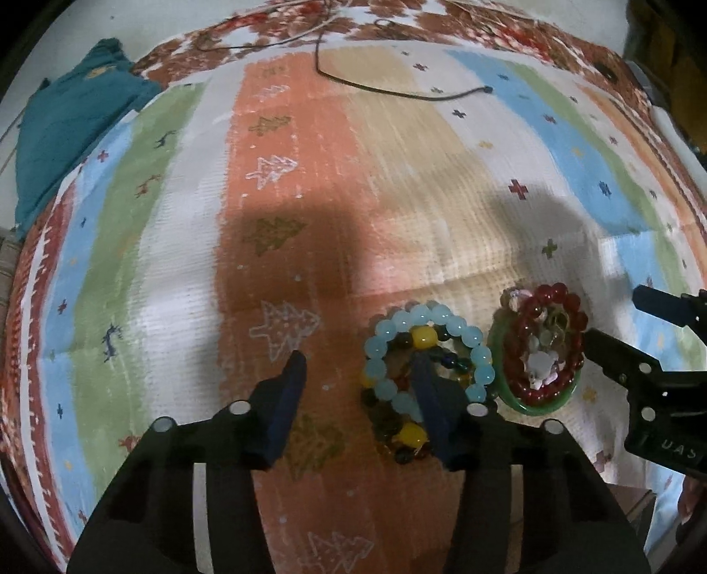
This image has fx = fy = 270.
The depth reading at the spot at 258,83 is 9.8 inches.
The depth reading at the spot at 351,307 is 6.1 inches.
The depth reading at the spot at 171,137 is 8.8 inches.
